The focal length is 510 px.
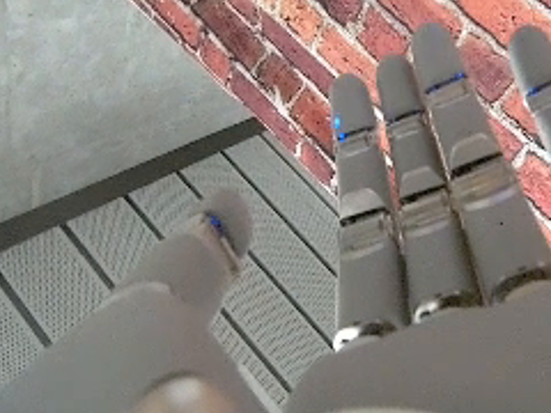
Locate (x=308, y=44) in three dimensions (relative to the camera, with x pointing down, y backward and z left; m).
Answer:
(-0.245, -0.833, -0.059)

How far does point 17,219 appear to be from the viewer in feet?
5.246

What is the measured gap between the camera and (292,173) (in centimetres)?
194.8

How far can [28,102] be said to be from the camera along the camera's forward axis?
133.4 centimetres

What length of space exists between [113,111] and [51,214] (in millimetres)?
342

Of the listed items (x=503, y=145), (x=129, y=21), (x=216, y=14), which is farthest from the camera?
(x=129, y=21)

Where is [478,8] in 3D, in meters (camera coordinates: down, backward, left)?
(-0.231, -0.602, -0.257)

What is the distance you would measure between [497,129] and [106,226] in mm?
1290

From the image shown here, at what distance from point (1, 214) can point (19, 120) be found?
0.314 meters

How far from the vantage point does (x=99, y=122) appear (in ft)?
5.061

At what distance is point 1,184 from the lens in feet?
4.833

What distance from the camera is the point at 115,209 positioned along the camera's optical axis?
5.550ft

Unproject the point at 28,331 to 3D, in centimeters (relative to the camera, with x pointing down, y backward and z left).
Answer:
(28.8, -144.6, 60.7)

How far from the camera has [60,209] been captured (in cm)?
164.9

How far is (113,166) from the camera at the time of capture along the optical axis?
5.676ft

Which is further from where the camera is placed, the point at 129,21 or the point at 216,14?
the point at 129,21

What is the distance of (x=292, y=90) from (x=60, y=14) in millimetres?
621

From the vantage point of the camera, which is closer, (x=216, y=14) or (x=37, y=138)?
(x=216, y=14)

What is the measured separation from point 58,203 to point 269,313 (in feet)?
2.283

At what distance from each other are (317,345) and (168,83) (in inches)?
33.93

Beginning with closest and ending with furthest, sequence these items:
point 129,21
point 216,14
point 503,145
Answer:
point 503,145 < point 216,14 < point 129,21

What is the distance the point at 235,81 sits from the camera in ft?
3.304
